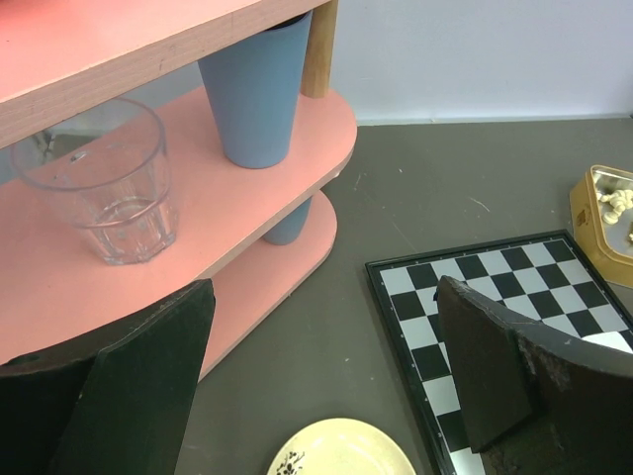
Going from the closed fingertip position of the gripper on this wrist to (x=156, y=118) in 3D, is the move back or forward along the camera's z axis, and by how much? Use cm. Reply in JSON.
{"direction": "forward", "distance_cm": 8.8}

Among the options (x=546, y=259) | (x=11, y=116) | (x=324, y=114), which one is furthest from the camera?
(x=546, y=259)

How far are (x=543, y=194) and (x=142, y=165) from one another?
629mm

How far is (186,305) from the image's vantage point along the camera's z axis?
122mm

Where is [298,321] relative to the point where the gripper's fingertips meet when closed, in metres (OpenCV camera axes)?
(-0.029, 0.081, 0.316)

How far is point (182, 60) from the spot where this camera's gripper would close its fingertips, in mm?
115

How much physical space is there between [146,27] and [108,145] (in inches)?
5.24

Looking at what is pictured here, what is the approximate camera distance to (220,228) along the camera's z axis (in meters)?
0.302

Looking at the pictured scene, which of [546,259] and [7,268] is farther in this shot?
[546,259]

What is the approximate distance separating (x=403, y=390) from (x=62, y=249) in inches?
13.96

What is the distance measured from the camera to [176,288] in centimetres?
27.0

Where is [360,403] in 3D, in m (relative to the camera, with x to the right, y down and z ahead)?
(0.042, 0.179, 0.417)

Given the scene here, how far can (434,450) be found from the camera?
0.380 metres

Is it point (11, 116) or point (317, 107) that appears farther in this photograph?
point (317, 107)

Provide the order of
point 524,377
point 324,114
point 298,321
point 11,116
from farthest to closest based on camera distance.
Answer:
point 298,321
point 324,114
point 11,116
point 524,377

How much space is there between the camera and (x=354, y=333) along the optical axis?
1.517 feet

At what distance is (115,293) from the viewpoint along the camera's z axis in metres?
0.264

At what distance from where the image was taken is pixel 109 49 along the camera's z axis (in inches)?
5.65

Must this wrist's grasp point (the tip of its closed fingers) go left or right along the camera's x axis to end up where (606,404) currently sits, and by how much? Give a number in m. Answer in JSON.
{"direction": "right", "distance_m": 0.043}

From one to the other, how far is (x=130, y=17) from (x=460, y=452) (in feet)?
1.423

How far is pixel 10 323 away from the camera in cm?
24.5

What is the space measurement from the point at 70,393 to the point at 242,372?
0.379 m

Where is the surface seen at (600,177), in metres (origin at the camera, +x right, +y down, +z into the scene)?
(0.454, -0.098, 0.622)

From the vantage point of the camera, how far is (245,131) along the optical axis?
11.96 inches

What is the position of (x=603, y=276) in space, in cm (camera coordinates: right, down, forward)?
(39.4, 5.4, 53.4)

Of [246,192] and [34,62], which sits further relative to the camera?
[246,192]

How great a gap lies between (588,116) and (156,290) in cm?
90.2
